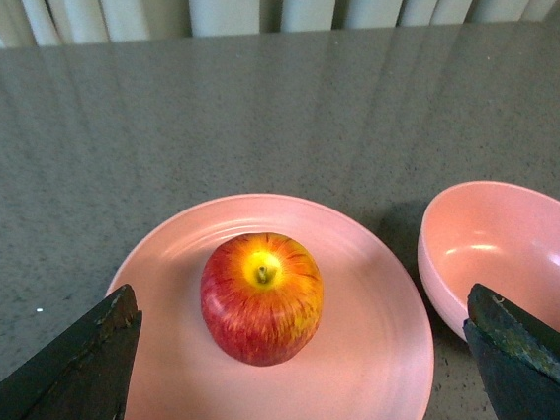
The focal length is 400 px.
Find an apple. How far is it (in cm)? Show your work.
Location: (261, 280)
Edge pixels: (261, 233), (261, 365)
Apparent size = 365 − 233 = 132 px
True size ≈ 7.0 cm
Distance = focal length × true size ÷ apparent size = 400 × 7.0 ÷ 132 = 21.2 cm
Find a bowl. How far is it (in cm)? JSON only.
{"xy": [499, 235], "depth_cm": 30.3}
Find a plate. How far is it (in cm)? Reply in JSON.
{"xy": [360, 379], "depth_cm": 23.4}
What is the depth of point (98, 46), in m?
0.51
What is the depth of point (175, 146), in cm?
38.4
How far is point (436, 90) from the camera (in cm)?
49.2
